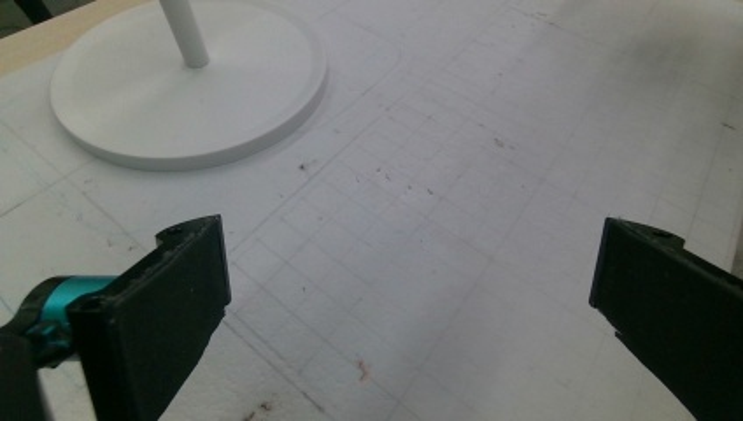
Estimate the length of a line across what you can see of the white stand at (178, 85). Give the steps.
Actual span ≈ 20.2 cm
Edges: (51, 85), (325, 85)
Span in the image = 325 - 51 = 274 px
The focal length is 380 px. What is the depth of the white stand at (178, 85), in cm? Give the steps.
Distance from the camera = focal length × actual span / span in the image = 380 × 20.2 / 274 = 28.0 cm
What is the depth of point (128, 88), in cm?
28.4
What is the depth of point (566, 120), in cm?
30.4
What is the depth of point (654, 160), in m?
0.284
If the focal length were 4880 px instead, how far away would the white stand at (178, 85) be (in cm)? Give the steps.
Distance from the camera = focal length × actual span / span in the image = 4880 × 20.2 / 274 = 359.8 cm
